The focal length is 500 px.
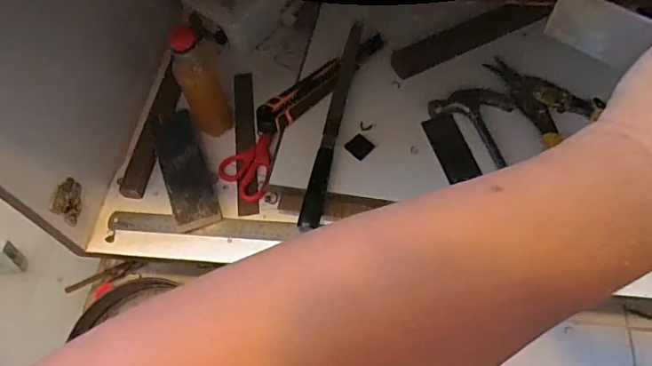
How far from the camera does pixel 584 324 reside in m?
0.71

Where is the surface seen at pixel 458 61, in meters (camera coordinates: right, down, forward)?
(0.188, -0.171, 0.703)

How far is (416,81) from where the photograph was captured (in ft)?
2.28

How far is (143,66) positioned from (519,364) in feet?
2.23

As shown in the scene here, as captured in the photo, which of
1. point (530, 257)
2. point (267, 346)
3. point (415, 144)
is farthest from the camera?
point (415, 144)

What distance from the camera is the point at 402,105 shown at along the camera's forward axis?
0.68 metres

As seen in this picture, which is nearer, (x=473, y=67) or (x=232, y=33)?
(x=473, y=67)

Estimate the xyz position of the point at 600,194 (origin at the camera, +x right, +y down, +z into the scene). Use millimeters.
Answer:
(95, 4, 173)

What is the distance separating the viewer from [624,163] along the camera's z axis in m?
0.18

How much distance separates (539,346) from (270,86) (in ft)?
1.77

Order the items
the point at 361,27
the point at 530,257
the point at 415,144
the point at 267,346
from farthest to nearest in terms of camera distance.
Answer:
the point at 361,27, the point at 415,144, the point at 530,257, the point at 267,346

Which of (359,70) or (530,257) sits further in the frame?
(359,70)

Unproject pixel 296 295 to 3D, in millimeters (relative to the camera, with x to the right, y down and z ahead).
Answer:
(-9, 34, 150)

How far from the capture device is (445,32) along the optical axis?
0.71 metres

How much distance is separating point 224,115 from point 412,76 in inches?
10.98

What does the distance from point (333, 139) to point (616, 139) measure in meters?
0.47

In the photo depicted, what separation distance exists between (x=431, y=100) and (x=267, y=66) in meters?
0.27

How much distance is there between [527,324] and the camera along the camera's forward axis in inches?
6.91

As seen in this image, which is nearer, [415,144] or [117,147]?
[415,144]

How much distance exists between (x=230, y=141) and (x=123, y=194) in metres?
0.17

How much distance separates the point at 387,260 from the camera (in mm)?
159

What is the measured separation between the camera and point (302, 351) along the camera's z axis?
146mm

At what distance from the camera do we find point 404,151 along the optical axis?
2.117 ft
